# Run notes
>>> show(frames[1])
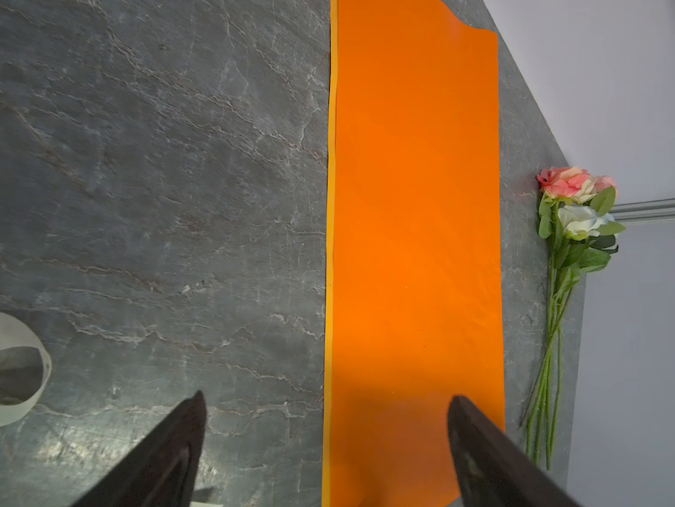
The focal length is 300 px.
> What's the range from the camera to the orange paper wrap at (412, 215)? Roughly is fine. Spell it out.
Three hundred thirty millimetres.
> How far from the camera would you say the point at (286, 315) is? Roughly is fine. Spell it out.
Two hundred thirty-three millimetres.
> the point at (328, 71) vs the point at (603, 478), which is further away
The point at (603, 478).
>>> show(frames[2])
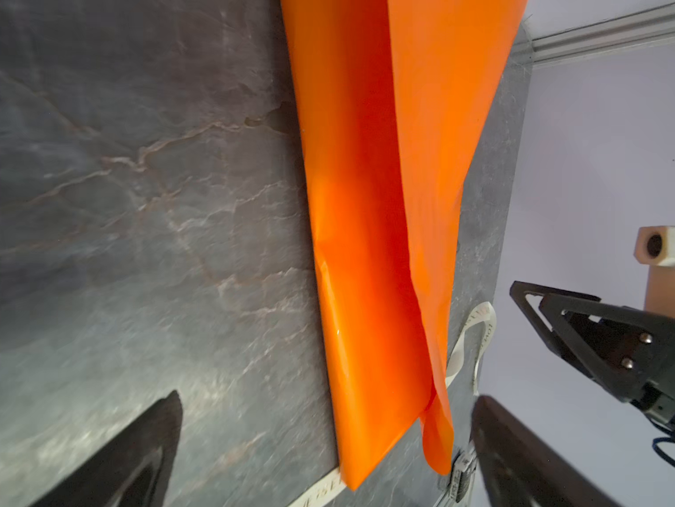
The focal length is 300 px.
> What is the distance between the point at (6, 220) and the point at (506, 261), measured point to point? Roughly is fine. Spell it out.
Six hundred fifty-nine millimetres.
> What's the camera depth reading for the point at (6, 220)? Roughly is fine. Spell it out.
Ninety-two millimetres.
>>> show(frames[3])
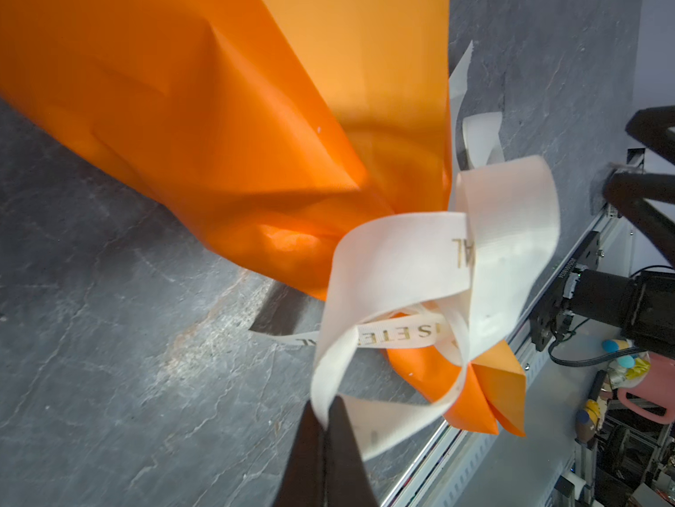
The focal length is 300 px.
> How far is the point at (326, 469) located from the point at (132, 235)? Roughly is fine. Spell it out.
One hundred fifteen millimetres.
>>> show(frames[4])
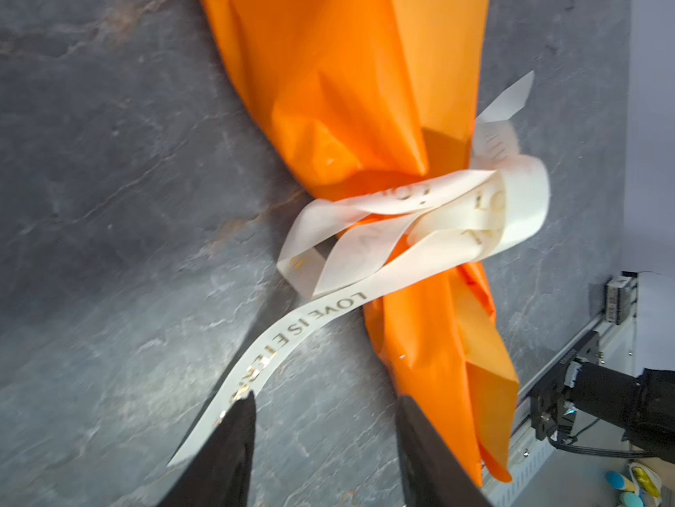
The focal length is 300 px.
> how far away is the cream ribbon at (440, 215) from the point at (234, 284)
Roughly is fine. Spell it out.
One hundred thirteen millimetres.
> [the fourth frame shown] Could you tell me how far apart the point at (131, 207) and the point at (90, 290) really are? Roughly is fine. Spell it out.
Forty millimetres.
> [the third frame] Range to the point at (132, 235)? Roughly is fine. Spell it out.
One hundred twenty-four millimetres.
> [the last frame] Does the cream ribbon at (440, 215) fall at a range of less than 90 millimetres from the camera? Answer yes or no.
No.
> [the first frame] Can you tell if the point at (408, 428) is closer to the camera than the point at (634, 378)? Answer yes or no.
Yes.
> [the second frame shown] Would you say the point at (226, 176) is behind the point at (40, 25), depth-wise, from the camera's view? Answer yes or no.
Yes.
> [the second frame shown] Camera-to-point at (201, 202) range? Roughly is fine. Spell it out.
One hundred thirty-nine millimetres.
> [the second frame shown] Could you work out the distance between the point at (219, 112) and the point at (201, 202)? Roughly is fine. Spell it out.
Forty-one millimetres.
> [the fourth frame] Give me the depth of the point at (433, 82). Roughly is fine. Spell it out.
One hundred forty-five millimetres.
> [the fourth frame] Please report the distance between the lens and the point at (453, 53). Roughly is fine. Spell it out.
One hundred forty-seven millimetres.
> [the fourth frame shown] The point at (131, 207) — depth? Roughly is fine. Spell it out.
One hundred thirty-four millimetres.
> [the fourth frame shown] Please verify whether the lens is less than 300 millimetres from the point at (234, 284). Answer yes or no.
Yes.
